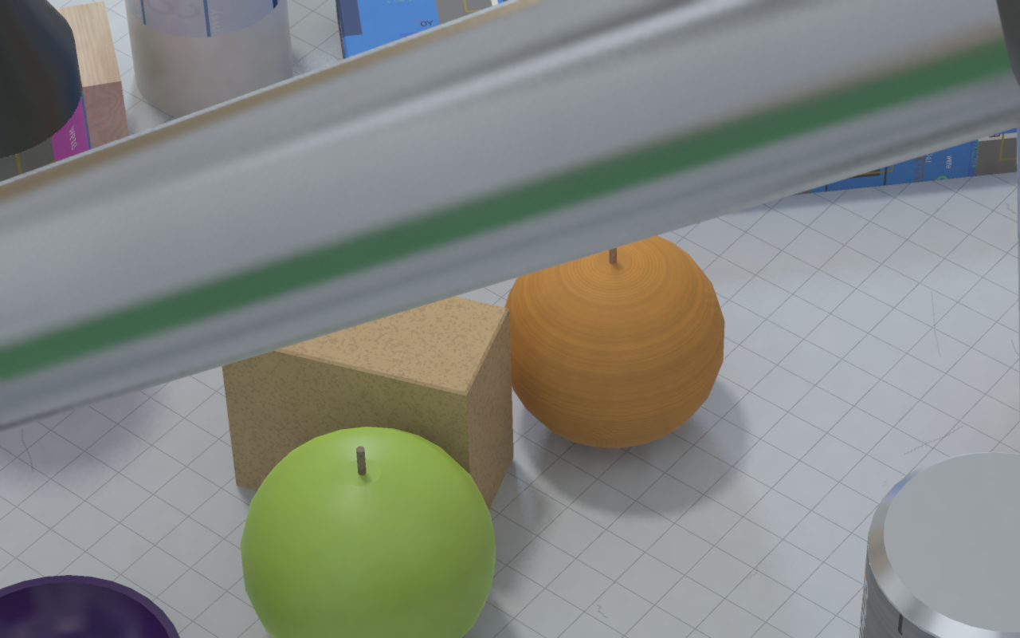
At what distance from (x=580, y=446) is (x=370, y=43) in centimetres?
20.1

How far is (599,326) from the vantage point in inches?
38.69

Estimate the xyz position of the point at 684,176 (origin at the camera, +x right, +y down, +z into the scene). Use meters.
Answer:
(0.030, -0.024, 0.530)

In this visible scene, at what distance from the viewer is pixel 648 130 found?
1.727ft

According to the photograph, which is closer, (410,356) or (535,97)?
(535,97)

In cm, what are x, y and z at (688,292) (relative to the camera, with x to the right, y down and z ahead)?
(5.7, -0.9, 99.5)

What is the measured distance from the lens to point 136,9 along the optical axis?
1130mm

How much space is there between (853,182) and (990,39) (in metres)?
0.623

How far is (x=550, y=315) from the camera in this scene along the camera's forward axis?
0.990 meters

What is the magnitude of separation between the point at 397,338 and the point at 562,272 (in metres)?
0.062

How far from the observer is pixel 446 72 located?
54.8cm

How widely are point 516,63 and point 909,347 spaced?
542 millimetres

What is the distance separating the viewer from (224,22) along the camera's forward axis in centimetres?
112.3

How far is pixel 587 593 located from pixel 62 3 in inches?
14.34

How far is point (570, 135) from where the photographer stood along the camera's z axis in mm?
533

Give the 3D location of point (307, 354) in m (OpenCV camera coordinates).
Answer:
(-0.063, 0.011, 0.965)

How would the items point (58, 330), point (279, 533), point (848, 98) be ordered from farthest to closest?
point (279, 533) → point (58, 330) → point (848, 98)

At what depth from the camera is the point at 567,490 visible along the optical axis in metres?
1.016

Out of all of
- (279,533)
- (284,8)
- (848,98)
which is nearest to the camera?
(848,98)

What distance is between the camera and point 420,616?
0.920 metres

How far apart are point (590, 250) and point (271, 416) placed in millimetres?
444

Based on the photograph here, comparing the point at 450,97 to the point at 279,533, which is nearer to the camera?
the point at 450,97
